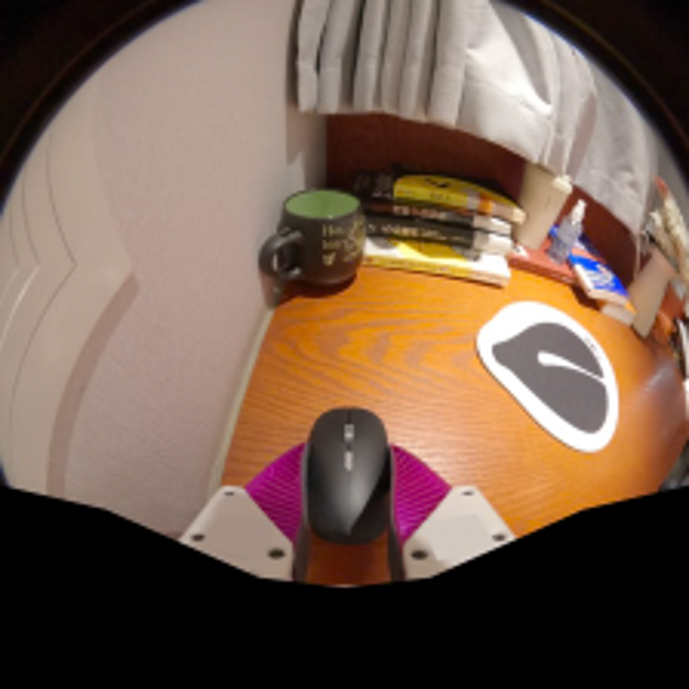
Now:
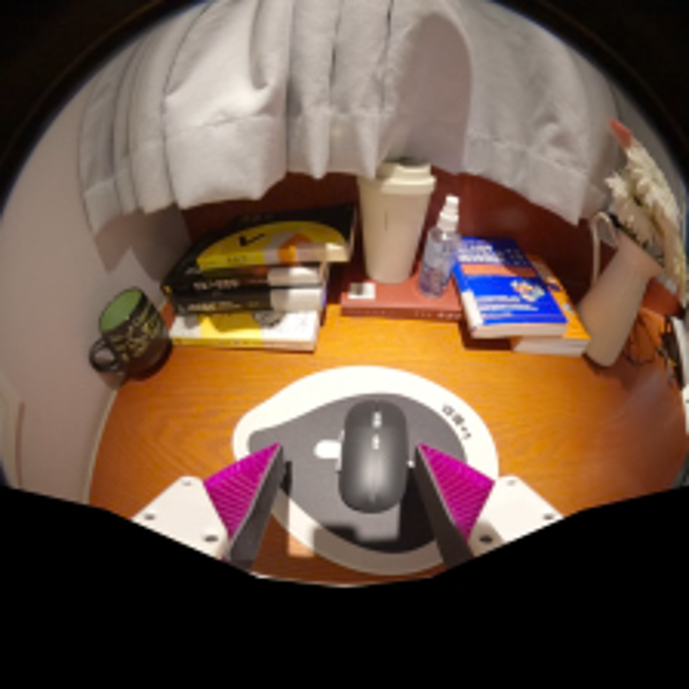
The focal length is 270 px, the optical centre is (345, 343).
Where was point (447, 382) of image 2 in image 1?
[580, 323]
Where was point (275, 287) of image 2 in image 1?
[477, 229]
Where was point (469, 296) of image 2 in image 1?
[579, 268]
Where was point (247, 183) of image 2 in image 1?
[534, 152]
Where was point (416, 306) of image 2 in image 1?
[552, 267]
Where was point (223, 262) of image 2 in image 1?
[425, 196]
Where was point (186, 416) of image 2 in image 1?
[413, 333]
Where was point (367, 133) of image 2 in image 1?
[567, 152]
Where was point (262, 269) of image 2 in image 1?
[465, 211]
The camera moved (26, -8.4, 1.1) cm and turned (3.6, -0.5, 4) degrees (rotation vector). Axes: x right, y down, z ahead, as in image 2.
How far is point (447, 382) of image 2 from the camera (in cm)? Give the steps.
Same point in image 1: (580, 323)
Lens distortion: too large to triangulate
Depth ≈ 28.9 cm
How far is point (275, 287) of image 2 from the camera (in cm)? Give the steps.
Same point in image 1: (477, 229)
Lens distortion: too large to triangulate
Depth ≈ 31.5 cm
